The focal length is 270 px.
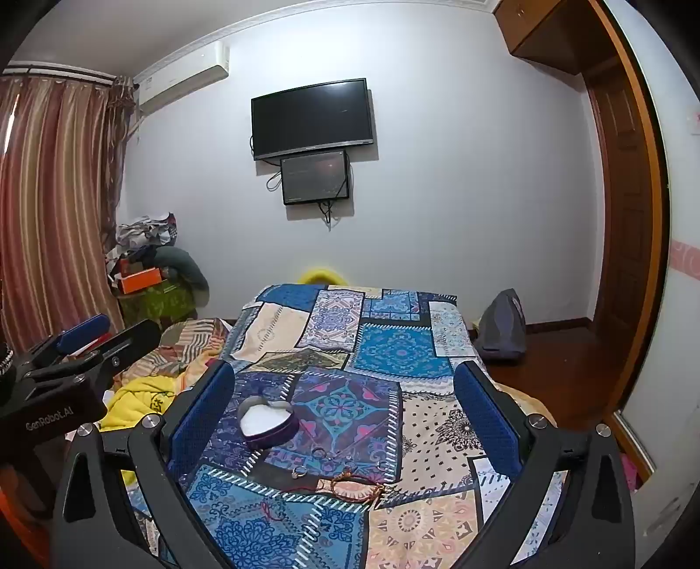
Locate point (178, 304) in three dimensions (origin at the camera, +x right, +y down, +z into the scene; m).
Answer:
(-1.145, 0.104, 1.657)

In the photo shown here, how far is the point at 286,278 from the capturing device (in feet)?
5.712

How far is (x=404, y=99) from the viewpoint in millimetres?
1300

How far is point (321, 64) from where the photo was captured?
1.283 meters

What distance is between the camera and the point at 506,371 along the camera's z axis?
127.8 centimetres

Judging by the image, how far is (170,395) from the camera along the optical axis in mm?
567

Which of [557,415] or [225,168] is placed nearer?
[557,415]

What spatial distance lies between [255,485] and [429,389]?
36.9 centimetres

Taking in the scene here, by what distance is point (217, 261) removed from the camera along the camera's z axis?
1770 millimetres

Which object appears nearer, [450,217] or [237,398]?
[237,398]

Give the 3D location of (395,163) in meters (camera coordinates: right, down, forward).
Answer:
(0.316, -0.733, 1.437)

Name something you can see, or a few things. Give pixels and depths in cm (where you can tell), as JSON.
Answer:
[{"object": "red string", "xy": [267, 510]}, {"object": "bracelet", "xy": [357, 484]}, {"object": "dark bag", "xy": [503, 326], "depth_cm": 135.1}]

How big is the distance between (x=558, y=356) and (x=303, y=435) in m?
1.727

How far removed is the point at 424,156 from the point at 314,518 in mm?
1650

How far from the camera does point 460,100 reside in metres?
1.244

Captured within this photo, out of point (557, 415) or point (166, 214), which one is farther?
point (166, 214)

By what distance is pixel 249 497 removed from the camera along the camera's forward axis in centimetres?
26.2

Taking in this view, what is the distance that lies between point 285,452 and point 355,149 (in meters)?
1.537
